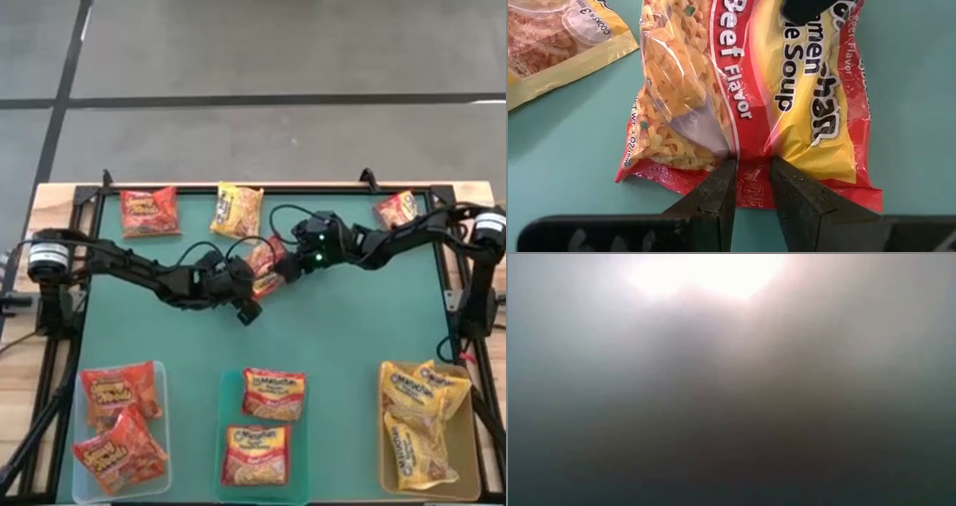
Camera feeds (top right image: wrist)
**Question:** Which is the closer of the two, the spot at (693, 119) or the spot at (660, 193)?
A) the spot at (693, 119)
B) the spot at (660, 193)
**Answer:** A

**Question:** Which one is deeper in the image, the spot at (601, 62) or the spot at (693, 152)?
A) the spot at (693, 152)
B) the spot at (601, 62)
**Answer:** B

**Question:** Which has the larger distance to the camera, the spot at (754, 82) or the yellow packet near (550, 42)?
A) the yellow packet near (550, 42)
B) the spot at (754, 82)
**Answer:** A

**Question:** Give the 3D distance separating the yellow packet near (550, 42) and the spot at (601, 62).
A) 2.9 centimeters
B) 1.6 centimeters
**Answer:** A

